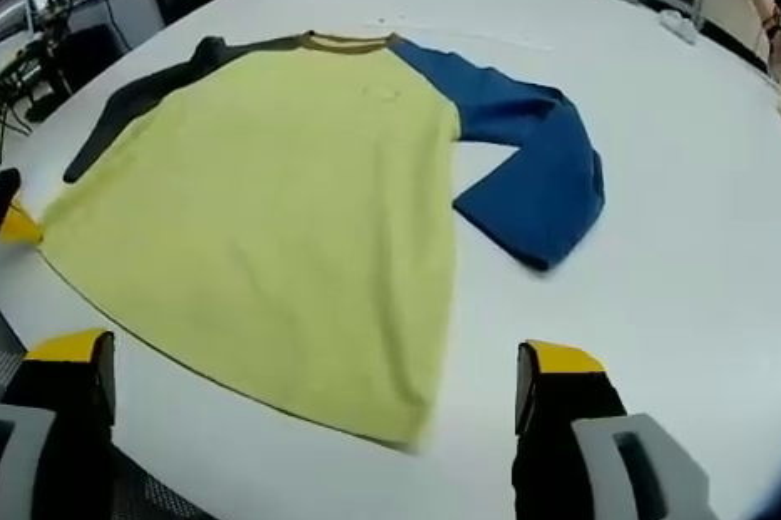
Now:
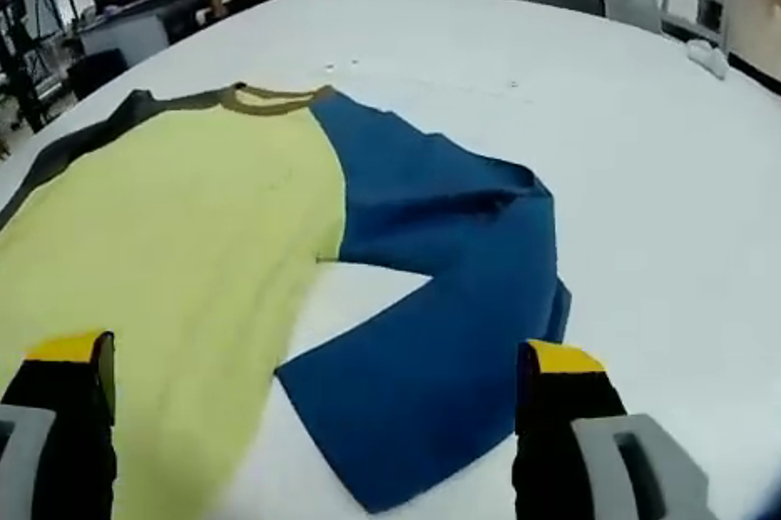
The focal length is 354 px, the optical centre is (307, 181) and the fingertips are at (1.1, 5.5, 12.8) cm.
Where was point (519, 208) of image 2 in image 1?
[558, 110]
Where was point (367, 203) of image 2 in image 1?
[468, 105]
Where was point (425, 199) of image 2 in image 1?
[503, 103]
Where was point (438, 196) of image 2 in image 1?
[509, 101]
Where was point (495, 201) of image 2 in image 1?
[543, 106]
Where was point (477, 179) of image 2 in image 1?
[527, 93]
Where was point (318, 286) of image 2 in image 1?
[454, 156]
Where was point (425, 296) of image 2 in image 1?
[522, 156]
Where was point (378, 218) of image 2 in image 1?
[478, 113]
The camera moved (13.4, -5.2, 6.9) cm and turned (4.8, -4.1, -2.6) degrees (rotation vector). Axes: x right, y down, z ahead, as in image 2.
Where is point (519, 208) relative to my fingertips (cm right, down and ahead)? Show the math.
In image 1: (558, 110)
Lens distortion: too large to triangulate
Depth by eye ≈ 18.7 cm
Right of the camera ≈ 12.9 cm
Down from the camera ≈ 1.7 cm
Offset = (right, down, depth) − fingertips = (12.9, 1.7, 18.7) − (1.1, 5.5, 12.8) = (11.8, -3.8, 5.9) cm
Between the fingers? no
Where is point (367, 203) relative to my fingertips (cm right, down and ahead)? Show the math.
In image 1: (468, 105)
Lens distortion: too large to triangulate
Depth by eye ≈ 22.4 cm
Right of the camera = (x − centre x) × depth ÷ focal length = (367 − 307) × 22.4 ÷ 354 = 3.8 cm
Down from the camera = (y − centre y) × depth ÷ focal length = (203 − 181) × 22.4 ÷ 354 = 1.4 cm
Offset = (right, down, depth) − fingertips = (3.8, 1.4, 22.4) − (1.1, 5.5, 12.8) = (2.7, -4.1, 9.6) cm
Between the fingers? no
